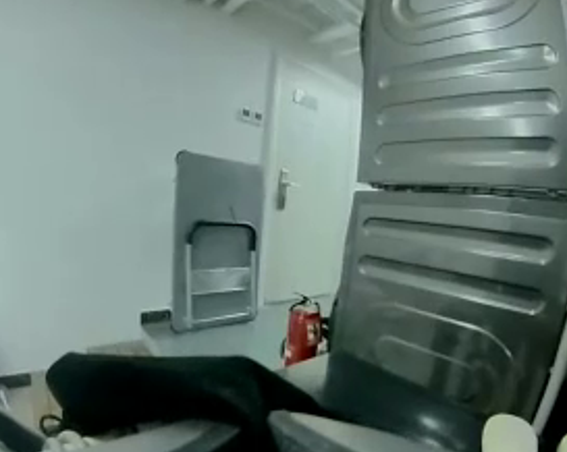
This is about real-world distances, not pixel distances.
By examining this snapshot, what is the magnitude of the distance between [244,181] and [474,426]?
1.90 meters

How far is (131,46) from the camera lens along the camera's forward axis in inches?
65.80

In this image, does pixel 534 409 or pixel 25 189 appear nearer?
pixel 534 409

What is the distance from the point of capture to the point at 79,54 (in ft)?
4.85

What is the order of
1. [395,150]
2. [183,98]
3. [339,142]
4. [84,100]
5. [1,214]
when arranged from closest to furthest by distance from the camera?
[395,150]
[1,214]
[84,100]
[183,98]
[339,142]

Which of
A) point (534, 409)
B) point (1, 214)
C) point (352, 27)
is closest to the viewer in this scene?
point (534, 409)

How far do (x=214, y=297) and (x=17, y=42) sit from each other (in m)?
1.92

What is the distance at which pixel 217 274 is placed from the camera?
1.96 m

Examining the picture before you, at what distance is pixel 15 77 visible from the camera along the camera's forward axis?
1.26m

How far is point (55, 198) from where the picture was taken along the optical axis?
1453 mm

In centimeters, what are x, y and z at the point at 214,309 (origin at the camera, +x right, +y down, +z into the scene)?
(-45.0, 55.3, 197.5)

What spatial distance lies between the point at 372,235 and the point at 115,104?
5.466 ft

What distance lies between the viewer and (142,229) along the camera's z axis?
70.77 inches

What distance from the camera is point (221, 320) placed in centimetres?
200.2

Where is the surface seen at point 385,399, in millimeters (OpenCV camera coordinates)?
(137, 225, 366)

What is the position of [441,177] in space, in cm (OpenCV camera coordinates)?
(33.0, -10.5, 62.6)

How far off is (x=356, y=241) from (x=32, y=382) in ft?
5.87

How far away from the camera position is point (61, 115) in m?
1.45

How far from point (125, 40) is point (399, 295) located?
6.616ft

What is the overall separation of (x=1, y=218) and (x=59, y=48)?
3.252ft

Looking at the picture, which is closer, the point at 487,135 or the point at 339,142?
the point at 487,135

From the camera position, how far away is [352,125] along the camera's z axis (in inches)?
121.13

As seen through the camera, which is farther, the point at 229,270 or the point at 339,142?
the point at 339,142
